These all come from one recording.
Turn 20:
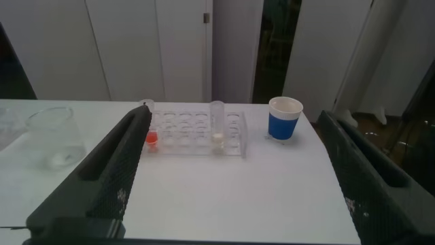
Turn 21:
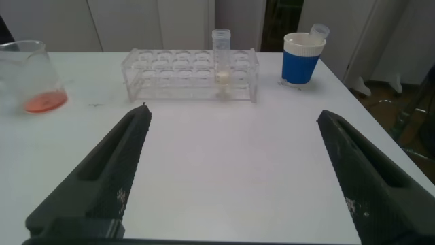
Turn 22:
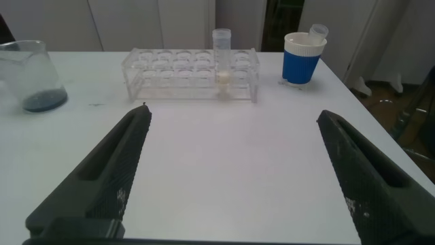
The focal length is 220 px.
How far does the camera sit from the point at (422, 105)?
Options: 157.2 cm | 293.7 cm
157.2 cm
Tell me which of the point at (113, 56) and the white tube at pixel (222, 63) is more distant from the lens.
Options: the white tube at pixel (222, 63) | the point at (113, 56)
the point at (113, 56)
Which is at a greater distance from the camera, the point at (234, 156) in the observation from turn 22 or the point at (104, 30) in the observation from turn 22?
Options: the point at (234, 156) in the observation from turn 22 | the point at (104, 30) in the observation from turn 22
the point at (104, 30) in the observation from turn 22
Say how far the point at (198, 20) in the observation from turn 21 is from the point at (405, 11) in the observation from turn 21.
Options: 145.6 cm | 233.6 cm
145.6 cm
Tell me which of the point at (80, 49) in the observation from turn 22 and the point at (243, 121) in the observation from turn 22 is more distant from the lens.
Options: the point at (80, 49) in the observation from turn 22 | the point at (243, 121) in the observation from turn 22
the point at (80, 49) in the observation from turn 22
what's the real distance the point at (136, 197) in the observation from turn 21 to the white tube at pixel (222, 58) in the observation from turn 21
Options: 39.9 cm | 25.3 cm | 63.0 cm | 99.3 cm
25.3 cm
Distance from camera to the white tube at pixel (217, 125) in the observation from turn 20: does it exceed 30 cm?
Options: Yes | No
Yes
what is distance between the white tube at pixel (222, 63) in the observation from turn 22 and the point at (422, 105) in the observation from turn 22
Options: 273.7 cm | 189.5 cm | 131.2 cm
189.5 cm
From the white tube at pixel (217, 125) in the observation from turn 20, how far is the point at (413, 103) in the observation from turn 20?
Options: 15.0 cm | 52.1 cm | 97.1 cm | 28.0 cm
97.1 cm
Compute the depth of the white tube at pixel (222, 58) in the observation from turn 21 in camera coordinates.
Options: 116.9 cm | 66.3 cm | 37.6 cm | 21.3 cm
37.6 cm
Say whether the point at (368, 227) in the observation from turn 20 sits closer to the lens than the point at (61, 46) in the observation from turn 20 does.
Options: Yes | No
Yes
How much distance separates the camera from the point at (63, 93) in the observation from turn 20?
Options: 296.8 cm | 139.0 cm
139.0 cm
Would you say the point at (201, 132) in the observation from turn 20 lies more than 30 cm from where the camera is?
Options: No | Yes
Yes
